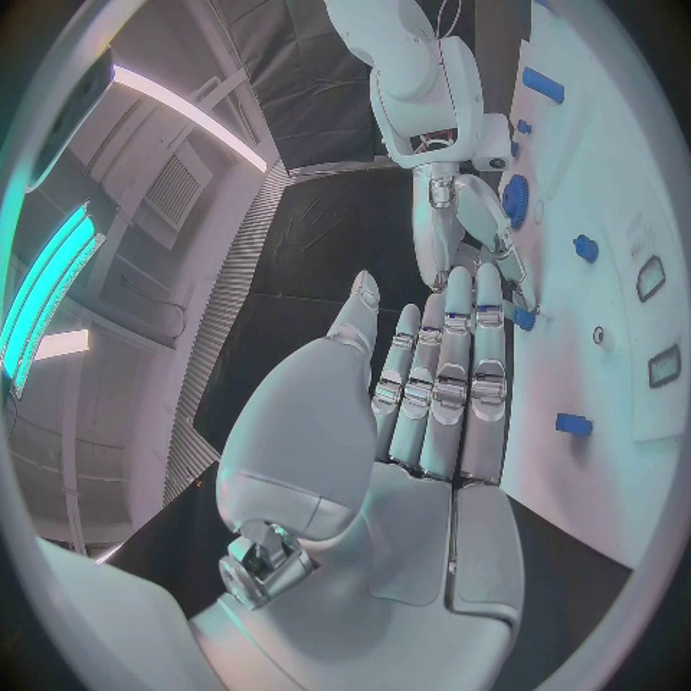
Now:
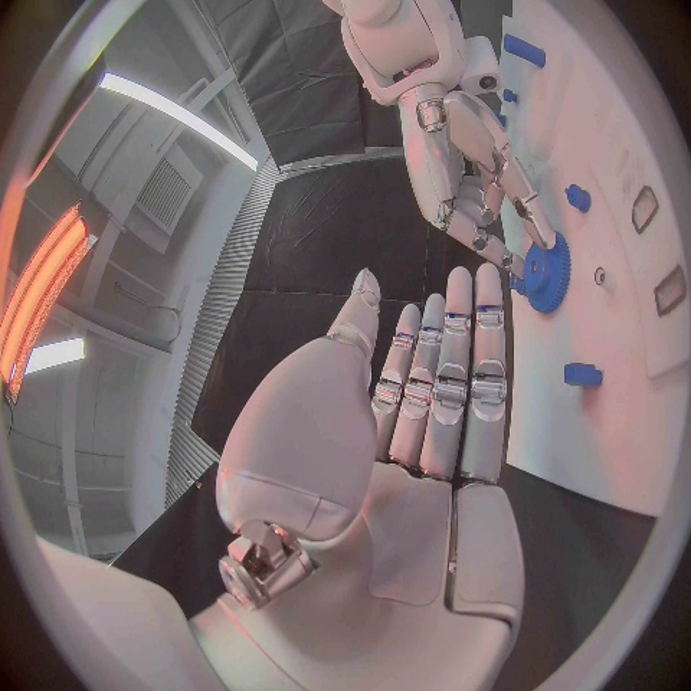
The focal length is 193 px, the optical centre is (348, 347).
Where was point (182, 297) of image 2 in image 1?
[187, 294]
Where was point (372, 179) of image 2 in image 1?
[380, 188]
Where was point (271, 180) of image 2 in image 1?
[280, 183]
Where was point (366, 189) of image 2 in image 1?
[374, 198]
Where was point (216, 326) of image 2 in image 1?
[221, 325]
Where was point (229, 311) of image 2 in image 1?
[234, 312]
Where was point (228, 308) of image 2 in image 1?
[233, 309]
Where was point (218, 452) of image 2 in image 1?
[218, 451]
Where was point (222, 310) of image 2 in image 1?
[227, 310]
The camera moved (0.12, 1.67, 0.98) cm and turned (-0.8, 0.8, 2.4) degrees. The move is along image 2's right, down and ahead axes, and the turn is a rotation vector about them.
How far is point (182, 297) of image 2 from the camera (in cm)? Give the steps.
Same point in image 1: (187, 294)
Lens distortion: too large to triangulate
Depth by eye: about 129.7 cm
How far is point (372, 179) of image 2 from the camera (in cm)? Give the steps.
Same point in image 1: (380, 188)
Lens distortion: too large to triangulate
Depth by eye: about 90.5 cm
